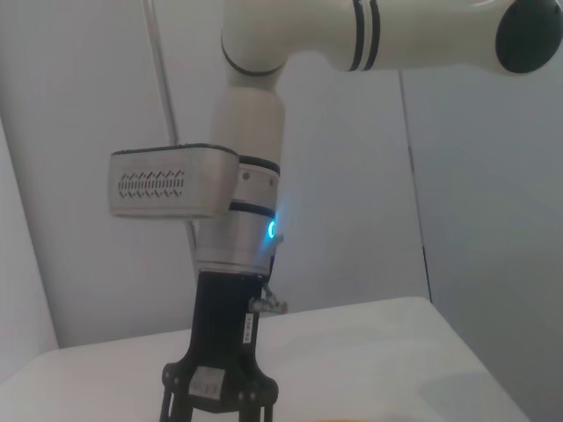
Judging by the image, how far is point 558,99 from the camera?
56.9 centimetres

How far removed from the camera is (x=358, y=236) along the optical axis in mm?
881

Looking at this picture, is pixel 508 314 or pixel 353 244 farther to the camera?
pixel 353 244

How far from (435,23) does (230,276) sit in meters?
0.25

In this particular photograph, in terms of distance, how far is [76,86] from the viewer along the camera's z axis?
83.2 cm

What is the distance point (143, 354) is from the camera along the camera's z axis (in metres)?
0.75

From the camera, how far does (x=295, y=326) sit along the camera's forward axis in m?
0.76

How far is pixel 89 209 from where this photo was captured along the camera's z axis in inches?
33.73

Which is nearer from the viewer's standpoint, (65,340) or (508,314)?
(508,314)

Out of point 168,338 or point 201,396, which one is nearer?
point 201,396

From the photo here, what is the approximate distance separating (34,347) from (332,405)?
1.696 feet

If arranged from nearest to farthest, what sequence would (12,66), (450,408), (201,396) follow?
(201,396) < (450,408) < (12,66)

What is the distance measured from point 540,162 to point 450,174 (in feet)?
0.65

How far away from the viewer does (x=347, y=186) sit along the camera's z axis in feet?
2.86

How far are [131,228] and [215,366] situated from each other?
0.51 metres

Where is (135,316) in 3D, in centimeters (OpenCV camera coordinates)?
(-22.7, 16.9, 87.8)

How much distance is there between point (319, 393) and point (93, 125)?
1.776ft

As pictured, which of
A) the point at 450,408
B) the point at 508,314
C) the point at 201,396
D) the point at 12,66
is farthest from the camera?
the point at 12,66

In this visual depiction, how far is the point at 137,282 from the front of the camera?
0.87m

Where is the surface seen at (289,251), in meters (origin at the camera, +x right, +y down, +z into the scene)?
(0.024, 0.064, 0.878)

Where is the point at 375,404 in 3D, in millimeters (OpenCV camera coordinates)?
(94, 182, 511)

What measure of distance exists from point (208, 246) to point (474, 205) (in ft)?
1.56

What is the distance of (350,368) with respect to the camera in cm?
59.9
